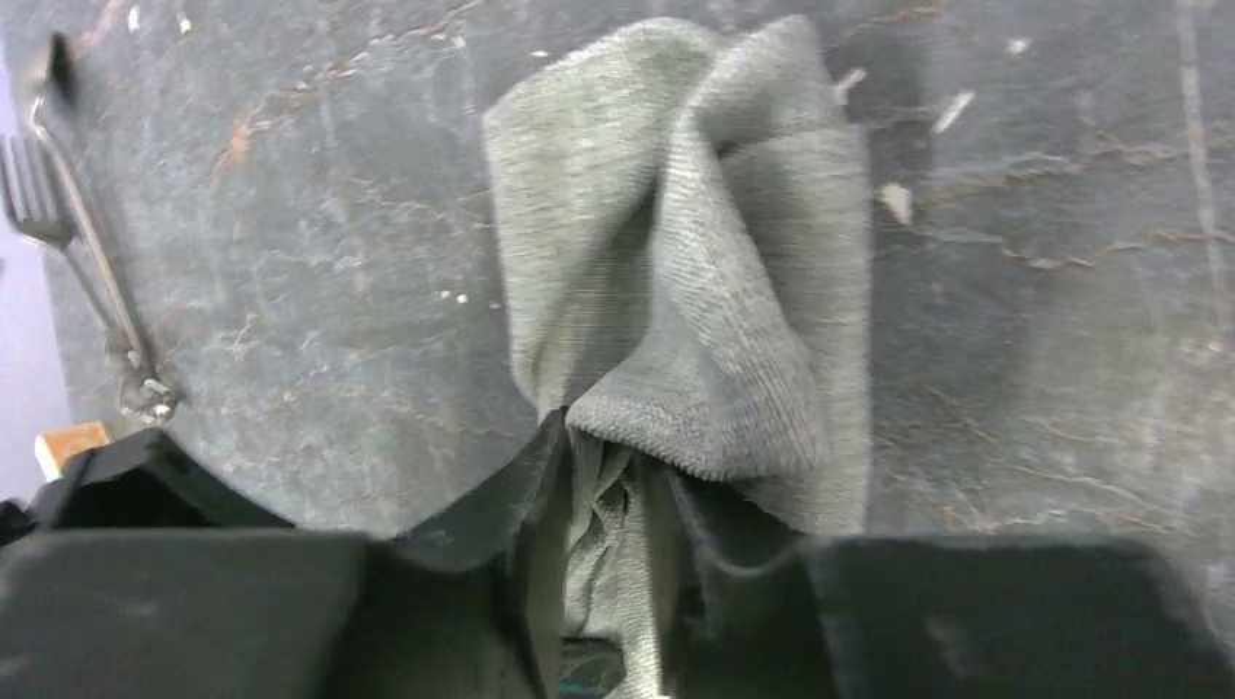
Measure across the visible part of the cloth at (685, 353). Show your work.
Actual span ~ 8.1 cm
Opposite edges: (513, 374), (865, 333)
Span in pixels = sqrt((865 - 513)**2 + (374 - 333)**2) = 354 px
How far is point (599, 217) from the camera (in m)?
0.14
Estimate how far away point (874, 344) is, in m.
0.13
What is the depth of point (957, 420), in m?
0.12
